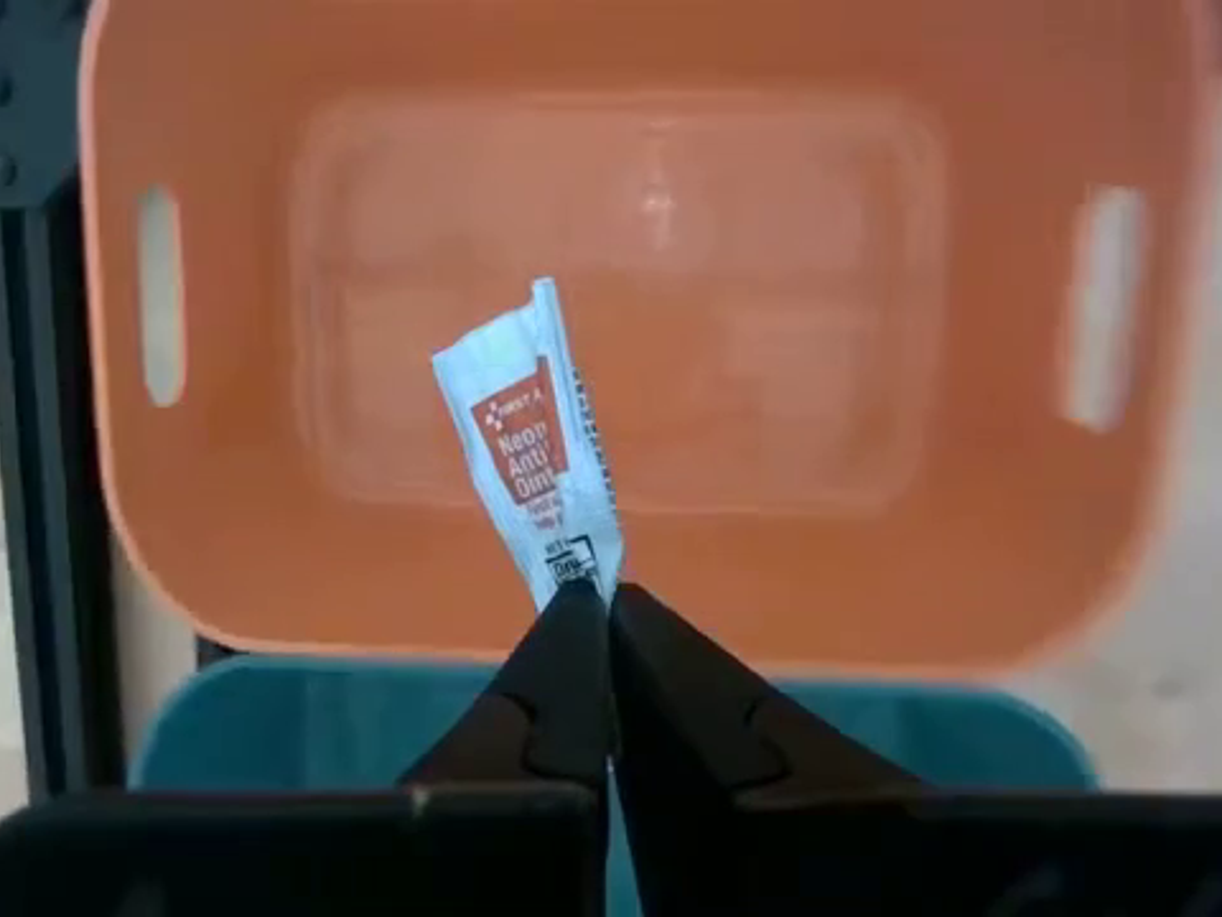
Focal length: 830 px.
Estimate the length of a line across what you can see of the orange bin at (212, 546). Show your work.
Actual span ≈ 20.1 cm
Edge pixels: (92, 338), (1185, 338)
Apparent span = 1185 - 92 = 1093 px
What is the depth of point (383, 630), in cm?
16.8
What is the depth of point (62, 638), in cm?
24.0
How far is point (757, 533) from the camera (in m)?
0.230
